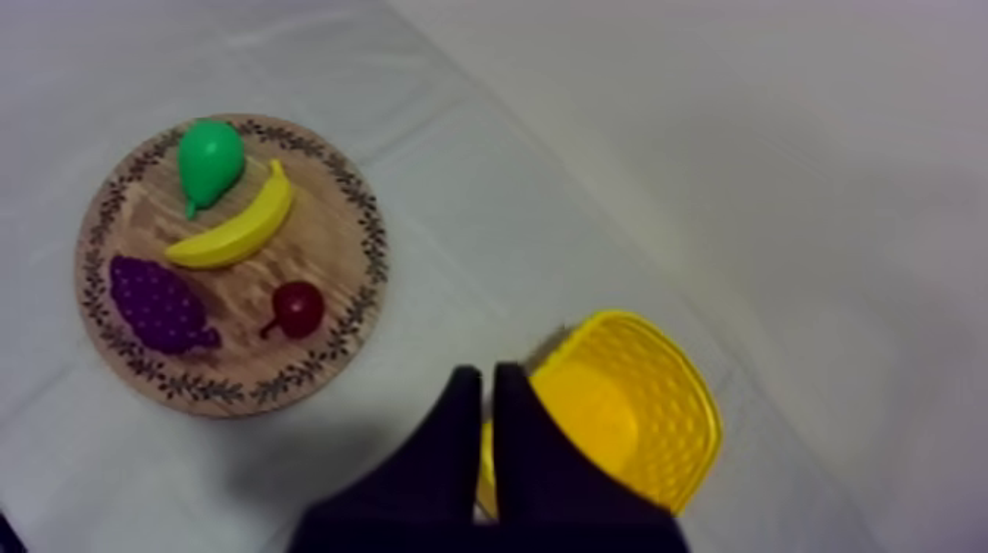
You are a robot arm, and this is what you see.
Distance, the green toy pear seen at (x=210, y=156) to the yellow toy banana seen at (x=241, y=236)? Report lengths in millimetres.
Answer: 82 mm.
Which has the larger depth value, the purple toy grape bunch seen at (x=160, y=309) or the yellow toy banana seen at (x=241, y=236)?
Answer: The yellow toy banana.
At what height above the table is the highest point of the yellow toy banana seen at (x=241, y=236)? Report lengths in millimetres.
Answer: 36 mm.
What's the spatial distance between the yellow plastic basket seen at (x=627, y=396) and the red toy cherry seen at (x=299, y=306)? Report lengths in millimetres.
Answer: 337 mm.
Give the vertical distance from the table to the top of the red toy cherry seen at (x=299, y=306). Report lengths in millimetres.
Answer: 44 mm.
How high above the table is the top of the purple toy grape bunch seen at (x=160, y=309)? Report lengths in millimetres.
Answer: 48 mm.
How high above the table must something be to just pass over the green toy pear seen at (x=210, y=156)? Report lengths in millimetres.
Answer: 58 mm.
